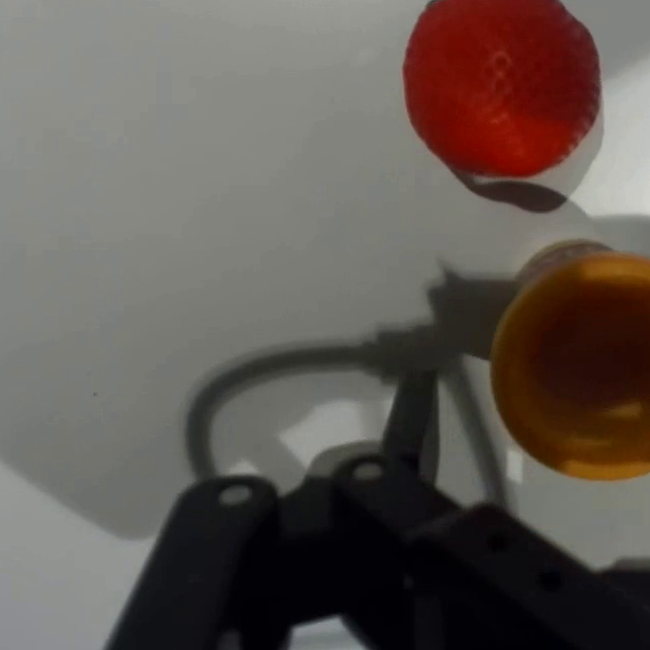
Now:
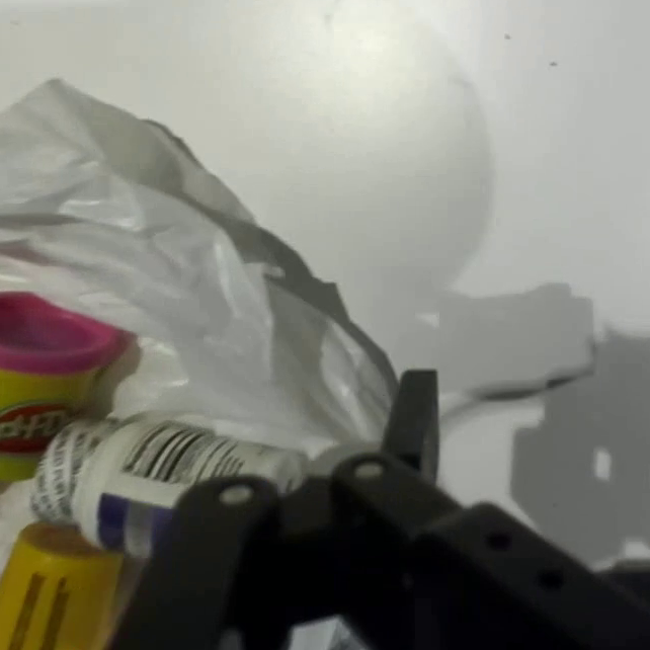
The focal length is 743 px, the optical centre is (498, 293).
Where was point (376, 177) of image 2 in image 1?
out of view
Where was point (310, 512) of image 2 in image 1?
on the gripper
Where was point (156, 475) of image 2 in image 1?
out of view
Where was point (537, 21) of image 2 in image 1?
out of view
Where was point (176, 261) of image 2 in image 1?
out of view
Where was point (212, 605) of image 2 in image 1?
on the gripper
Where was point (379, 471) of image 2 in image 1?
on the gripper
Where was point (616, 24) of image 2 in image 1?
out of view
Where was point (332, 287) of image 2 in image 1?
out of view
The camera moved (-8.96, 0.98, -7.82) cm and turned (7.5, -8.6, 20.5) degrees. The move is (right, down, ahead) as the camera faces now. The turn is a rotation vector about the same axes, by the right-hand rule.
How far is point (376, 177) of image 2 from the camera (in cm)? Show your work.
In image 1: out of view, so can't triangulate
Depth ≈ 28.6 cm
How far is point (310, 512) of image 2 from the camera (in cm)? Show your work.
In image 1: it moves with the camera, so can't triangulate
Depth ≈ 11.2 cm
